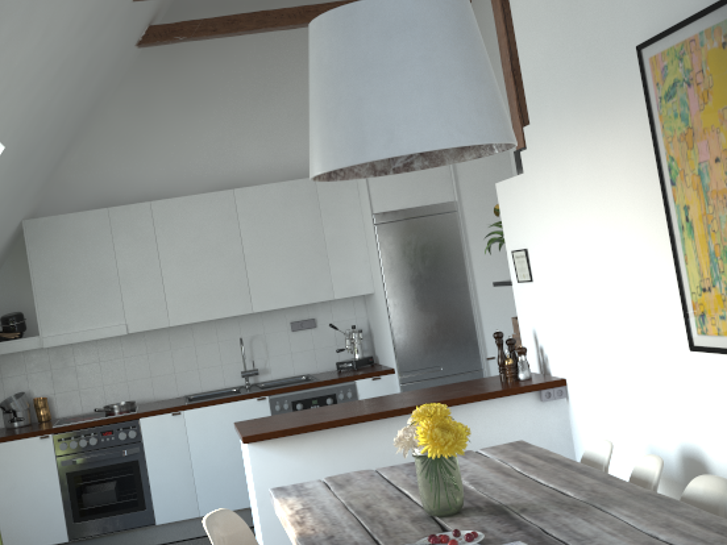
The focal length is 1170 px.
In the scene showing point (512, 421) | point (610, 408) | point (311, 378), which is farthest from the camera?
point (311, 378)

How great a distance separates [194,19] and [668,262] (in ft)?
17.2

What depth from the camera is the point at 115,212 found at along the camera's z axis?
8.23 metres

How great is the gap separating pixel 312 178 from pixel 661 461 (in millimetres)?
1581

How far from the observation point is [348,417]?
5838mm

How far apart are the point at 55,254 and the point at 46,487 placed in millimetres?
1606

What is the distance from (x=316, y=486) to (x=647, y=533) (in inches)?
71.5

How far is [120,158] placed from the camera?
28.6ft

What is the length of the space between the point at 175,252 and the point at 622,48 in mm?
4390

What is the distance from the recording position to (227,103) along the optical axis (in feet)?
29.0

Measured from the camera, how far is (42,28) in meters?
5.41

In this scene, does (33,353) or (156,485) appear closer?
(156,485)

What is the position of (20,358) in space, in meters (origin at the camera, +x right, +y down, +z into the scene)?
(-2.52, 0.63, 8.54)

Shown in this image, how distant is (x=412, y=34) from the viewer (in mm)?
3587

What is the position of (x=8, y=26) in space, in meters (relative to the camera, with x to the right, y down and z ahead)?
(-1.49, -1.03, 4.83)

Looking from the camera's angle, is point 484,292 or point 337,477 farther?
point 484,292

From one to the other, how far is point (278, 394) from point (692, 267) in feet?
14.2

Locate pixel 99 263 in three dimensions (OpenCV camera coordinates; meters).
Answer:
(-1.87, -0.06, 8.21)

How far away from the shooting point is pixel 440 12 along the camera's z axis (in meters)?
3.63

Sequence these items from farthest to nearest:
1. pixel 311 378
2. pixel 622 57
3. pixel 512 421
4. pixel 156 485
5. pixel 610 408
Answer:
1. pixel 311 378
2. pixel 156 485
3. pixel 512 421
4. pixel 610 408
5. pixel 622 57

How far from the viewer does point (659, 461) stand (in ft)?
13.6

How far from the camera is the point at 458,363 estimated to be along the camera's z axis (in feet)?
27.2

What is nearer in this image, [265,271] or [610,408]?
[610,408]
